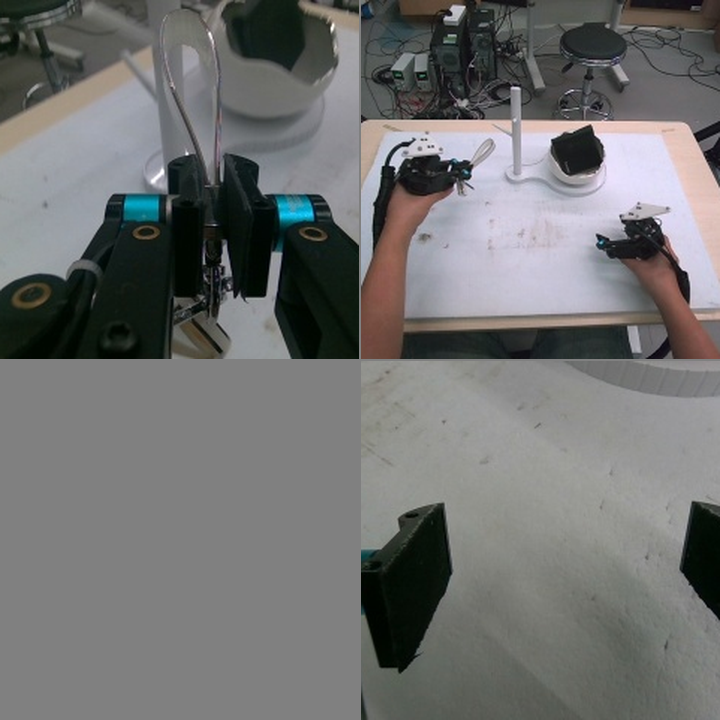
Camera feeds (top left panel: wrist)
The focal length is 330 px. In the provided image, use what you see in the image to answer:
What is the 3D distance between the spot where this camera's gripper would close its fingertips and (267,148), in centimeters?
22.6

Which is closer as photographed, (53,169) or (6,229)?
(6,229)

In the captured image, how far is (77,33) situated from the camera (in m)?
1.963

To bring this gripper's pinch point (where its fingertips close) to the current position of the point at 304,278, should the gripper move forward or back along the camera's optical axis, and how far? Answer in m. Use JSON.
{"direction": "back", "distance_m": 0.047}

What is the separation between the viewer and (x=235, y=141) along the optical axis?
317 millimetres

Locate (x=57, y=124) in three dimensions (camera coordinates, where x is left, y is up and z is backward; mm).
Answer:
(136, 61, -362)

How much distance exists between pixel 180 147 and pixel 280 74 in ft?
0.338

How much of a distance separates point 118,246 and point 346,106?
382mm

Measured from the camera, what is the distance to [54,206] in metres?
0.283

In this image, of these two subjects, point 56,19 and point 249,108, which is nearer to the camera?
point 249,108

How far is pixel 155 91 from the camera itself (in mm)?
243

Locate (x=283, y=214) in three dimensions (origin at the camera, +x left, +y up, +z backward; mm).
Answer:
(-27, -9, -84)

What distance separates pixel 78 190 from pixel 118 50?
5.562 ft

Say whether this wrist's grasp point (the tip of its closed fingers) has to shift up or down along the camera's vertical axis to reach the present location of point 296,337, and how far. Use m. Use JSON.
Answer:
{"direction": "down", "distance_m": 0.033}

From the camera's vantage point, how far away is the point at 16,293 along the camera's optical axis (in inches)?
2.25

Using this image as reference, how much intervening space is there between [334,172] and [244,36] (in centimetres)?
15.0

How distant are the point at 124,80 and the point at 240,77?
21.3 cm

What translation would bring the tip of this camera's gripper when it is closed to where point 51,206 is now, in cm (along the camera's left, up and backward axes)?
(12.2, -2.2, -17.2)

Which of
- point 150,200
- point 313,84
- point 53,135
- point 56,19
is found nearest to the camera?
point 150,200

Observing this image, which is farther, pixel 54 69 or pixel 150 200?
pixel 54 69

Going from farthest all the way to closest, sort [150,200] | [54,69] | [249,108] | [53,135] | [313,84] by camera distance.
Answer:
[54,69] > [53,135] > [249,108] > [313,84] > [150,200]

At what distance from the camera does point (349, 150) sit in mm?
325

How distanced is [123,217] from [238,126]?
0.263 metres

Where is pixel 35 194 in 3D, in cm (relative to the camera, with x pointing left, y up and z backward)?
(13.0, -1.4, -29.3)

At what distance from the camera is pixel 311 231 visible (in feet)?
0.248

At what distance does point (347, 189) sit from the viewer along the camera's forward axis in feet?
0.955

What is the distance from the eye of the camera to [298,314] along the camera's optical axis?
0.075m
